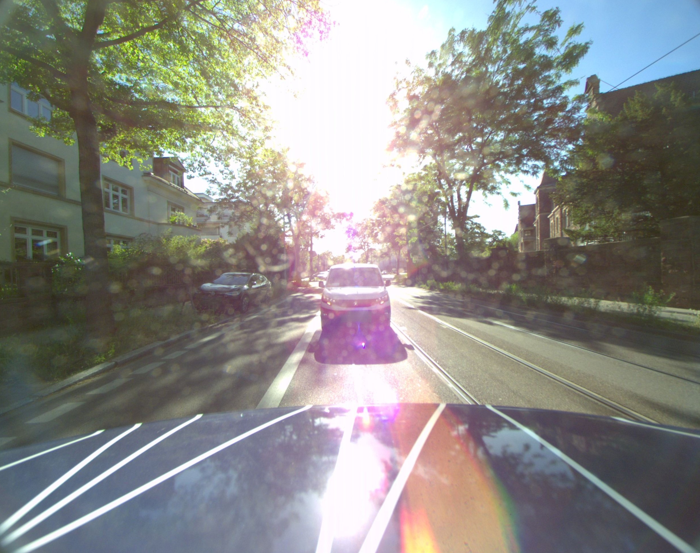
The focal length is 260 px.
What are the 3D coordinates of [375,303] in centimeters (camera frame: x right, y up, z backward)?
(64, -65, -628)

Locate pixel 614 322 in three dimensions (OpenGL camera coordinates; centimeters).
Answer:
(716, -124, -685)

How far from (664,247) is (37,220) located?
23943 mm

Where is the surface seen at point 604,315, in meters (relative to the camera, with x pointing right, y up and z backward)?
(7.36, -1.14, -7.36)

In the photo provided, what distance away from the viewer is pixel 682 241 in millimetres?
7610

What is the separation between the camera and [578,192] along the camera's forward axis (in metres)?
13.9

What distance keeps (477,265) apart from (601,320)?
13106 millimetres

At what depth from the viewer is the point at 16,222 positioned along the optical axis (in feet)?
35.6

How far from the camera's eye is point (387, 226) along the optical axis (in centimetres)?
4369

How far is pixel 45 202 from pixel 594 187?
25.9 meters

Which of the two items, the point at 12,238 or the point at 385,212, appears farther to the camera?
the point at 385,212

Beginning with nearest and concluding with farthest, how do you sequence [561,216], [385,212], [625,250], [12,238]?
[625,250], [12,238], [385,212], [561,216]

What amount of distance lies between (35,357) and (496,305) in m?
13.9

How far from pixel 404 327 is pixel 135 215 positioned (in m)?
18.6

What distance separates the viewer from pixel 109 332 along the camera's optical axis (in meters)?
5.57

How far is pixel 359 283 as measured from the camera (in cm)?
876

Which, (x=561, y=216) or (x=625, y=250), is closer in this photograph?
(x=625, y=250)

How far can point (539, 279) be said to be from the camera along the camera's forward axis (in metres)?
13.5

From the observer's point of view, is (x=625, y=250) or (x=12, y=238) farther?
(x=12, y=238)

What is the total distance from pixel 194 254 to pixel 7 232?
831 cm

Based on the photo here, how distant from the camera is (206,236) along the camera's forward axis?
125 ft

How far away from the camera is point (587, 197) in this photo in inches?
547

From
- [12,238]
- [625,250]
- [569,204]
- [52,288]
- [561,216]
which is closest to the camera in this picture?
[52,288]
